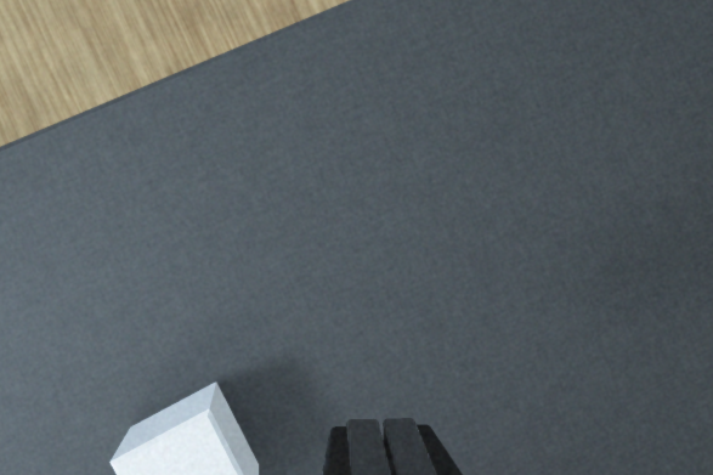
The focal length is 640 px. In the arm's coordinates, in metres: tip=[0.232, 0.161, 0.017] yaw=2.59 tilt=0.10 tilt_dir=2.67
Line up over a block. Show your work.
Block: at (187, 444)
Where the gripper would land: (333, 364)
Error right in the picture ≈ -0.044 m
Error up in the picture ≈ -0.013 m
Picture right, in the arm's axes = (cos(yaw), sin(yaw)) = (cos(2.59), sin(2.59)) = (-0.852, 0.524)
Picture up, in the arm's axes = (-sin(yaw), cos(yaw)) = (-0.524, -0.852)
Move = error right × picture right + error up × picture up = -0.044 × (-0.852, 0.524) + (-0.013) × (-0.524, -0.852) = (0.044, -0.012) m
Goal = tip + move = (0.232, 0.161) + (0.044, -0.012) = (0.276, 0.149) m
Length of the move = √(0.044² + (-0.012)²) = 0.046 m
Lined up already (within 0.02 m)? 0.046 ≥ 0.02, so no
